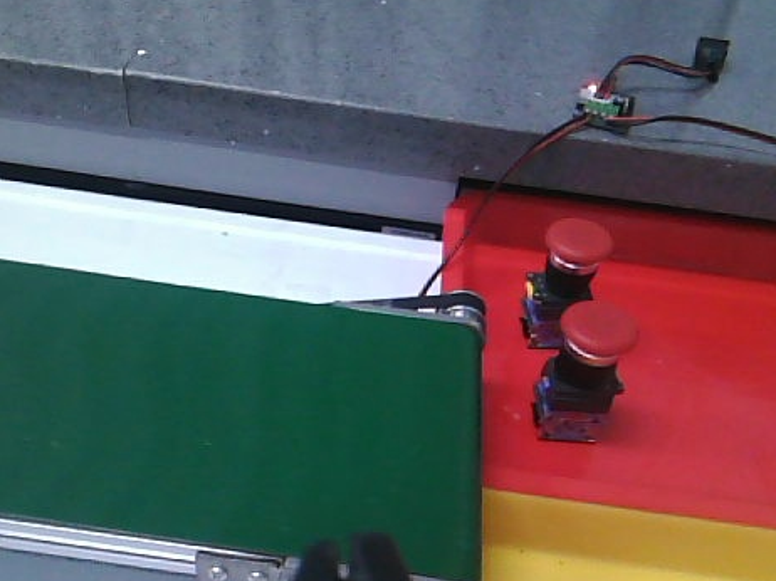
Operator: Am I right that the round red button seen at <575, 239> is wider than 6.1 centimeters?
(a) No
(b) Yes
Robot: a
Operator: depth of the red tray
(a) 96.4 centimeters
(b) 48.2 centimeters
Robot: b
